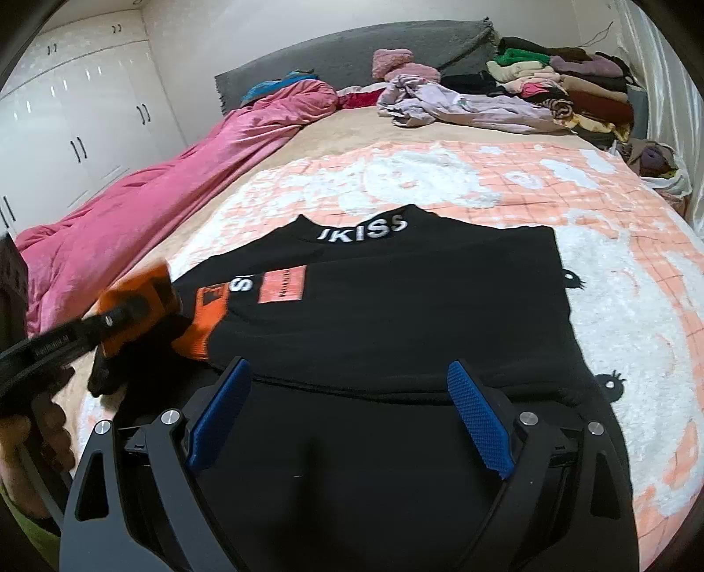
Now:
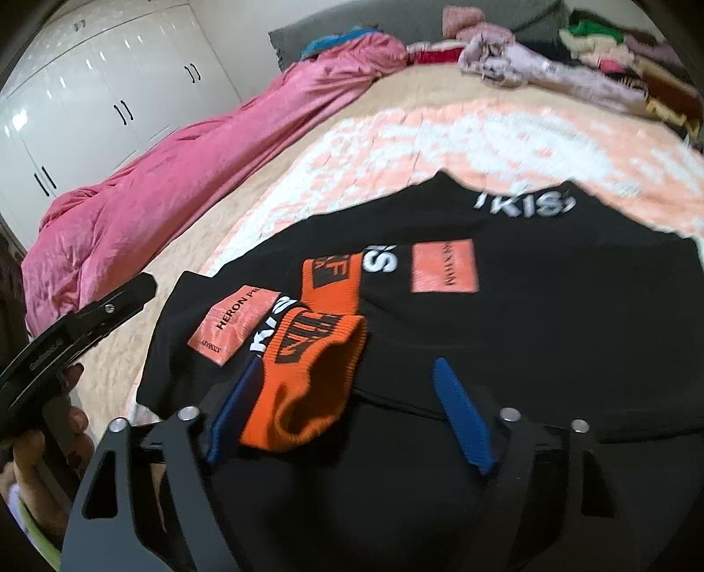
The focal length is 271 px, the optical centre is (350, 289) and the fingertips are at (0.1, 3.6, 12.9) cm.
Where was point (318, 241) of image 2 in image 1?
[210, 274]
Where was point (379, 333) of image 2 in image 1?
[236, 330]
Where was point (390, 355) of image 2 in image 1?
[241, 343]
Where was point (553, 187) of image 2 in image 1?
[384, 214]
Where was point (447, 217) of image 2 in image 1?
[296, 250]
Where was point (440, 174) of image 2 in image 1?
[301, 217]
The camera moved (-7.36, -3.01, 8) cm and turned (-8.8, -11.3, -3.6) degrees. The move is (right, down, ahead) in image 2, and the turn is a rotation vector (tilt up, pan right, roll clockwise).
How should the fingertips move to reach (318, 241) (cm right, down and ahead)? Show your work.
Same point in image 1: (210, 274)
Lens distortion: too large to triangulate
Depth by eye: about 22.1 cm
Right of the camera = (x - centre x) * depth / focal length = (318 - 350) * 22.1 / 271 = -2.6 cm
Down from the camera = (y - centre y) * depth / focal length = (241 - 289) * 22.1 / 271 = -3.9 cm
From the fingertips = (right, down, depth) - fingertips = (-2.6, -3.9, 22.1) - (0.1, 3.6, 12.9) = (-2.7, -7.5, 9.2) cm
Is that point where the fingertips would close? no
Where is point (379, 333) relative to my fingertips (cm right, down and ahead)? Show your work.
Same point in image 1: (236, 330)
Lens distortion: too large to triangulate
Depth by eye: about 15.0 cm
Right of the camera = (x - centre x) * depth / focal length = (379 - 350) * 15.0 / 271 = 1.6 cm
Down from the camera = (y - centre y) * depth / focal length = (333 - 289) * 15.0 / 271 = 2.4 cm
From the fingertips = (right, down, depth) - fingertips = (1.6, 2.4, 15.0) - (0.1, 3.6, 12.9) = (1.5, -1.2, 2.1) cm
Is that point where the fingertips would close? no
